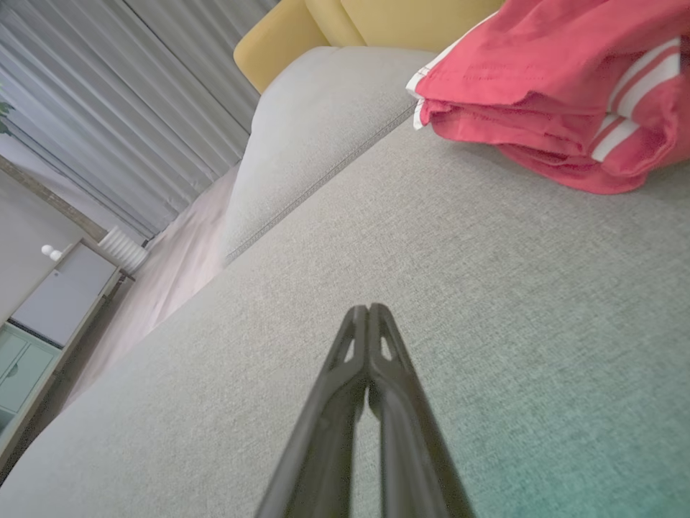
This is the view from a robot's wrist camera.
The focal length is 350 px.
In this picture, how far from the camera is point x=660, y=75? 0.13 meters
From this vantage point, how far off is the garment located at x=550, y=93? 0.13 meters
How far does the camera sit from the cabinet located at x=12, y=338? 1.94 meters
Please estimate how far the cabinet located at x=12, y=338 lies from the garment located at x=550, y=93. 2.67 meters
